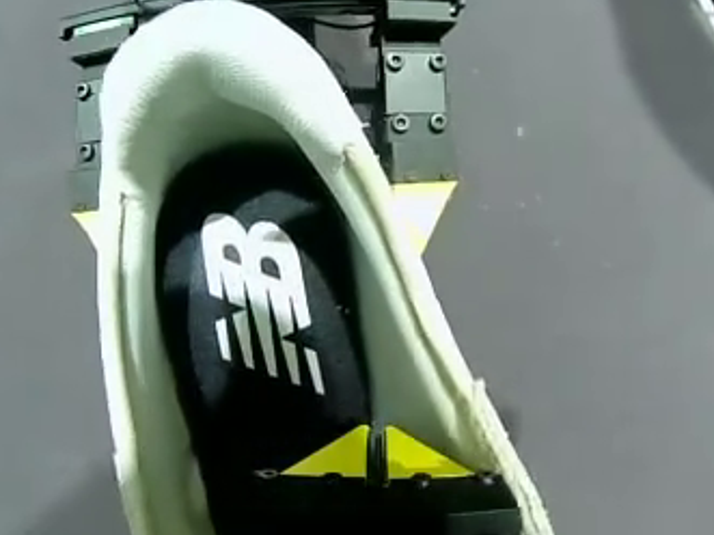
Measured from the camera, the farther of the spot at pixel (451, 523) and the spot at pixel (689, 359) is the spot at pixel (689, 359).
Of the spot at pixel (708, 283) and the spot at pixel (436, 419), the one in front from the camera's view is the spot at pixel (436, 419).
The spot at pixel (583, 236) appears at a camera distance of 0.201 meters.
The depth at the spot at pixel (609, 339) is 0.194 meters.
The image puts the spot at pixel (341, 67) at a depth of 0.200 meters.
